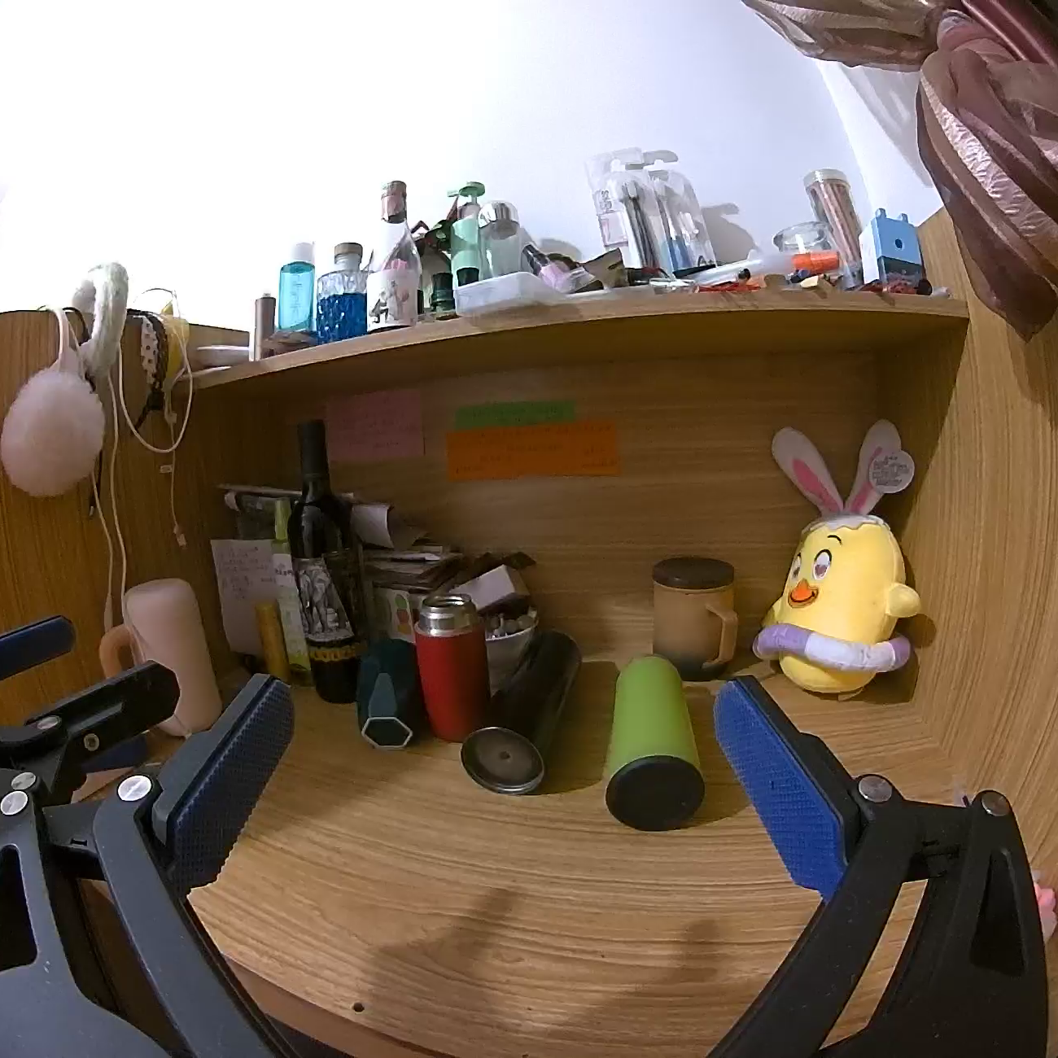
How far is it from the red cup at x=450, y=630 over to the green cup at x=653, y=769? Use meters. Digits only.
0.20

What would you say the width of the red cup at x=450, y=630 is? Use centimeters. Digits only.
6

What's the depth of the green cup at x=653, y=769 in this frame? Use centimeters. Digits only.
28

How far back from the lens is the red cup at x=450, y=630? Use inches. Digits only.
16

